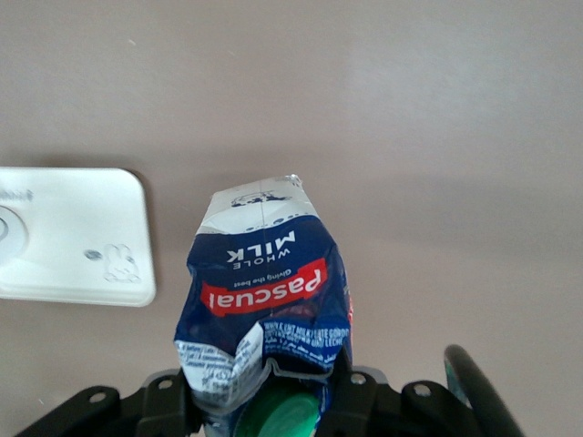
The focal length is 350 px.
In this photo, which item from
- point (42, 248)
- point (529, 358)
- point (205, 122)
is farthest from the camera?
point (42, 248)

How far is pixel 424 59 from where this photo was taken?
0.425 meters

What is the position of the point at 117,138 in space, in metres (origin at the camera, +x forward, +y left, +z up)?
(0.501, 0.253, 0.116)

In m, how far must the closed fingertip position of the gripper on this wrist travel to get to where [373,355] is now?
0.439

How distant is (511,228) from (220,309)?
0.471m

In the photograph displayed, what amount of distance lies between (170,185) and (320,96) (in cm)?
24.6

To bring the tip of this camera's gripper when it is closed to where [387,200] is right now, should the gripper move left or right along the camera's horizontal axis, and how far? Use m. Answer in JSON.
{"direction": "right", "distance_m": 0.139}

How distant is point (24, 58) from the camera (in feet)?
1.592

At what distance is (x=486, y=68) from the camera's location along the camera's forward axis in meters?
0.419

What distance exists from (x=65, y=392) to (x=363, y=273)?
606mm

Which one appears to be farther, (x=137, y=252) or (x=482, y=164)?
(x=137, y=252)

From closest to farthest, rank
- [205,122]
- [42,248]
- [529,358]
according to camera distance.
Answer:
[205,122] → [529,358] → [42,248]

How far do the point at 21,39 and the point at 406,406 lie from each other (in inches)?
24.77

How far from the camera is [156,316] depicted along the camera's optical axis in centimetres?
58.2

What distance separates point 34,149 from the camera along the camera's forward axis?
52.1 cm

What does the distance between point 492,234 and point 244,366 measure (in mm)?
464

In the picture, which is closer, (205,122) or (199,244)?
(199,244)

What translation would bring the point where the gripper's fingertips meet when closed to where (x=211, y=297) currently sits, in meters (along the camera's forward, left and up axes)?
(-0.034, 0.019, 0.031)

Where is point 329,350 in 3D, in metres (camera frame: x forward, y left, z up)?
(0.115, -0.012, -0.042)

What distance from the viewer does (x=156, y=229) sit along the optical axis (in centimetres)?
53.6

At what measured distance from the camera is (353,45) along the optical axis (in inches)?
16.95

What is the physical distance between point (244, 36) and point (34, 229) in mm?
440

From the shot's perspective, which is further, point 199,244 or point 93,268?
point 93,268

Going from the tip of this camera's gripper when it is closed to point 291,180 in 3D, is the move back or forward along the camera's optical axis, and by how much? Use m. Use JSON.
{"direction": "forward", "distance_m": 0.076}

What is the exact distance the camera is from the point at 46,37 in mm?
473

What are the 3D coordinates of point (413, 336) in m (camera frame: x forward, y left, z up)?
(0.534, -0.182, -0.177)

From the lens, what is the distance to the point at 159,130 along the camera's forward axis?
0.491m
